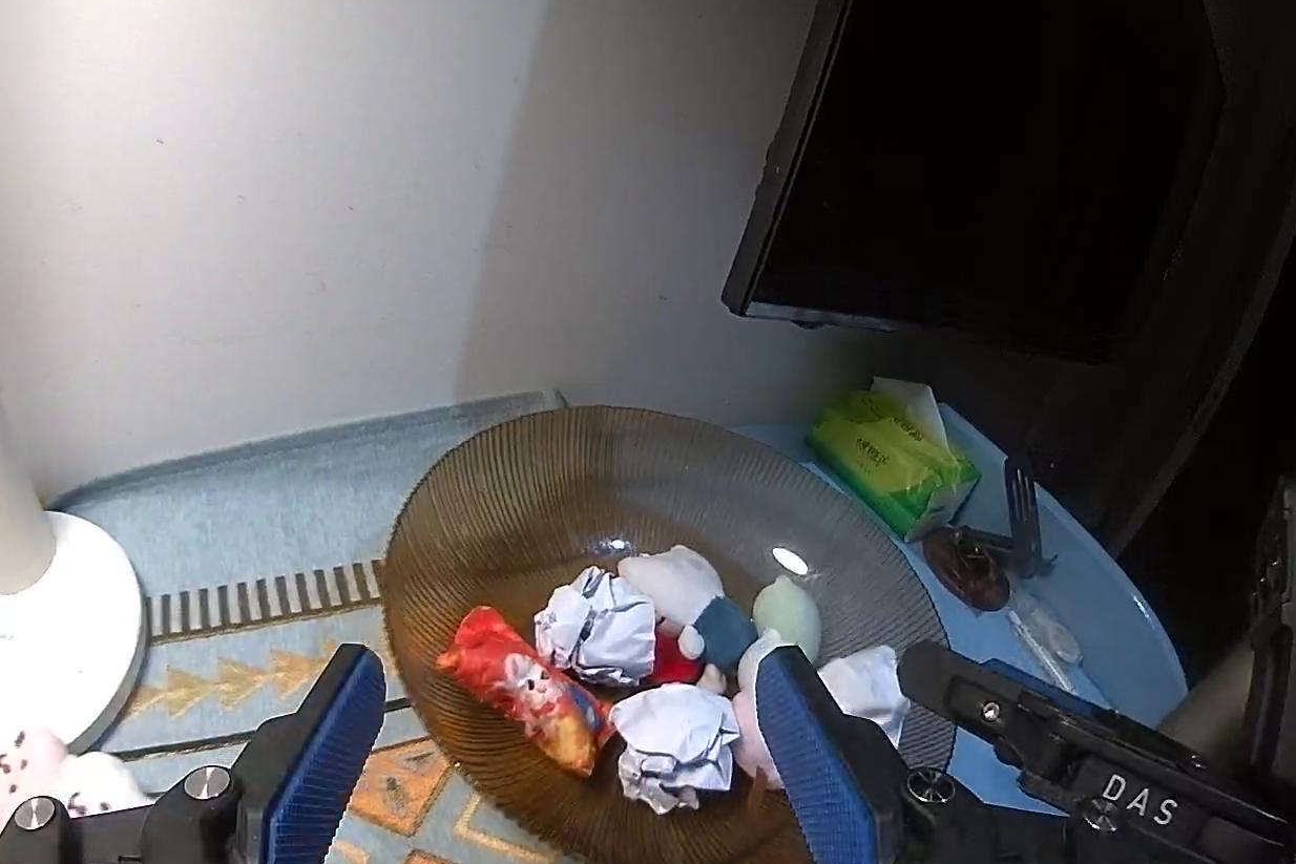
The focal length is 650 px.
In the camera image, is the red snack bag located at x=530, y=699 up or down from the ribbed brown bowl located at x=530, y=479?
down
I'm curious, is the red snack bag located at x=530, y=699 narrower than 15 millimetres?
No
